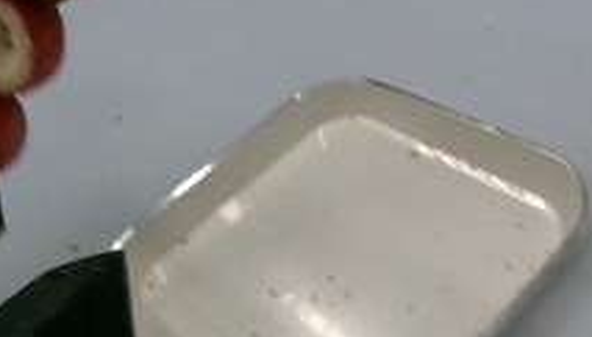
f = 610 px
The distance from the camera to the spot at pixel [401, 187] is 246 millimetres.
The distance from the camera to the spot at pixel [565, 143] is 237 millimetres.
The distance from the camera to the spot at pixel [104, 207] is 313 millimetres.
